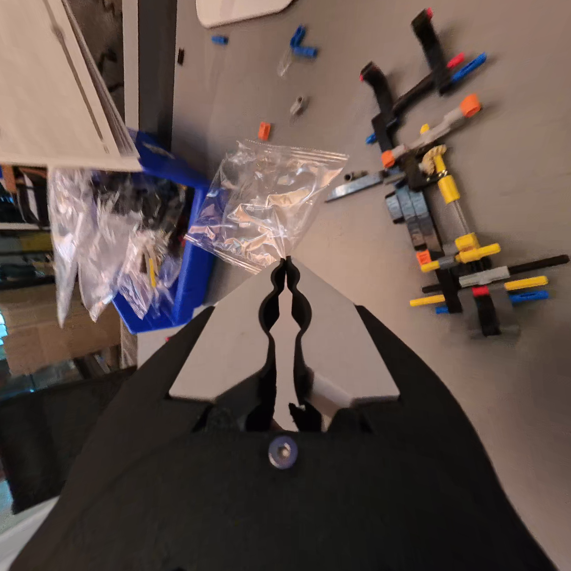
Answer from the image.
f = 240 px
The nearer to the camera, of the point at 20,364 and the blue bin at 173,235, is the blue bin at 173,235.
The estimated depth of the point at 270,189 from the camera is 241 mm.
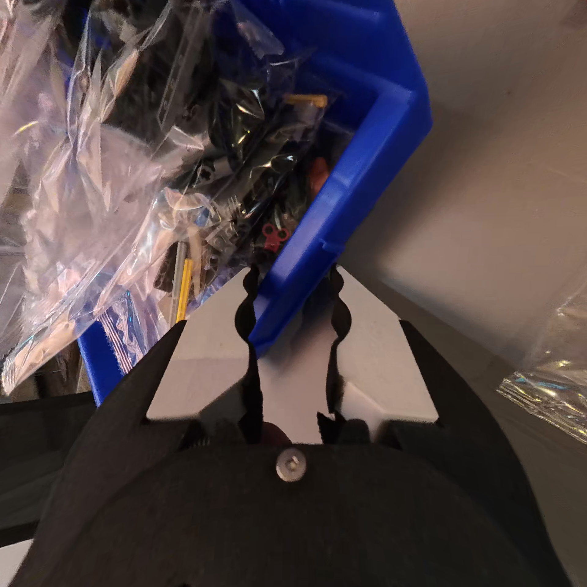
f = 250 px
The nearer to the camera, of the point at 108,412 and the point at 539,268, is the point at 108,412.
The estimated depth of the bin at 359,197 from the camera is 105 mm.
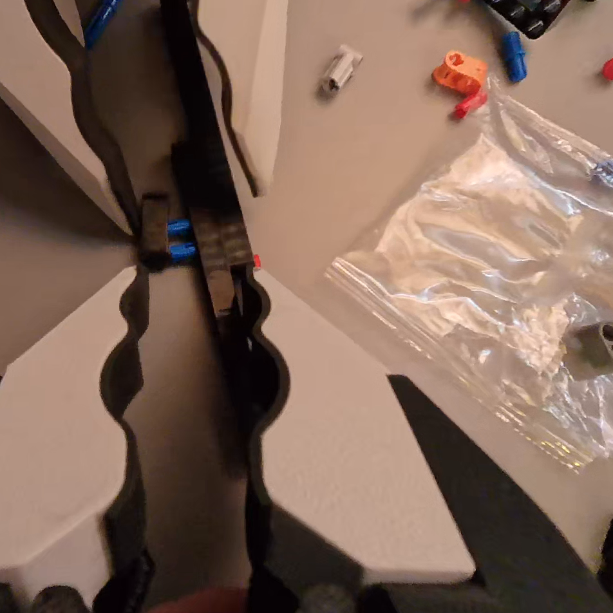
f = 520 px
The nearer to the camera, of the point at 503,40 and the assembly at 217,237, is the assembly at 217,237.
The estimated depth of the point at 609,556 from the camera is 162 mm.
